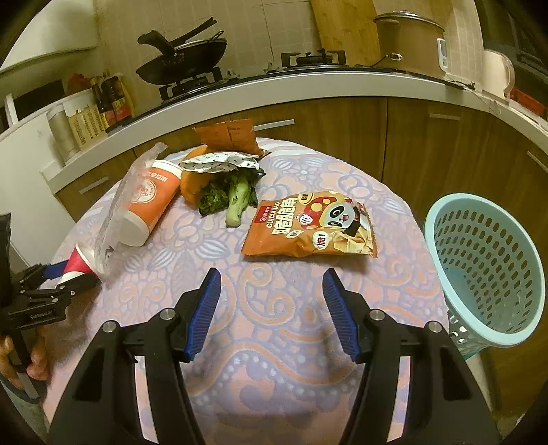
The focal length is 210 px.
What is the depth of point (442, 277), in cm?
17.0
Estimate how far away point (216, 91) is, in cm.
33.1
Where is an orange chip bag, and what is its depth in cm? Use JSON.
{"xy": [308, 225], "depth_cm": 17.7}
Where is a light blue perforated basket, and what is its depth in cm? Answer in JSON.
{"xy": [445, 212], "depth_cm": 26.0}
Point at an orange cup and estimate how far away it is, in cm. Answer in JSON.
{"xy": [150, 202], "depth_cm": 21.7}
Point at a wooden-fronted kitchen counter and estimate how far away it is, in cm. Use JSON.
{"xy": [342, 86], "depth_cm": 33.6}
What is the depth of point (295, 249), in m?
0.166
